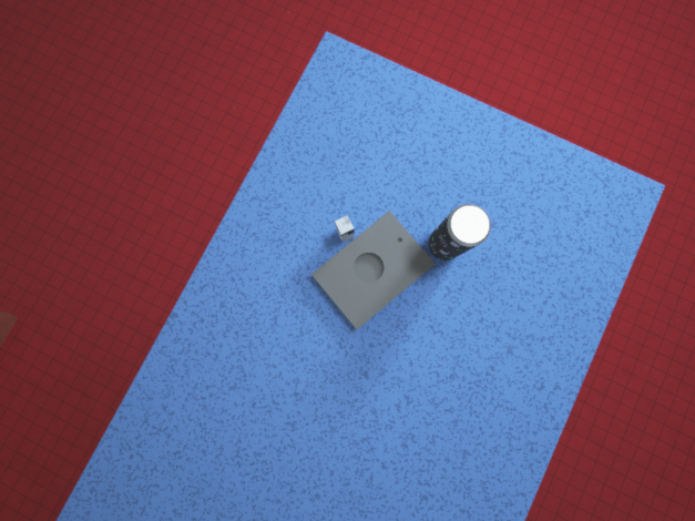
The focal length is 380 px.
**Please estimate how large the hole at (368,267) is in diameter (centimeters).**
4.5 cm

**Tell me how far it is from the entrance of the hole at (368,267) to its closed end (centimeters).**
1.0 cm

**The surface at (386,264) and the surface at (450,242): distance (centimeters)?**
12.2 cm

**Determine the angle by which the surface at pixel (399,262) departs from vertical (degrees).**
90°

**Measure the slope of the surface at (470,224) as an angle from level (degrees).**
0°

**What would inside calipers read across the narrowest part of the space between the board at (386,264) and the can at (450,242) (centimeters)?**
0.9 cm

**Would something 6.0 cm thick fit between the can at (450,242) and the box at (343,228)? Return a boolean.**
true

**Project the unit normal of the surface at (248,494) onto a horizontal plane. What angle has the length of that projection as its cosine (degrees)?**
90°

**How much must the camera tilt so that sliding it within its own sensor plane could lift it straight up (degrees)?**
82°

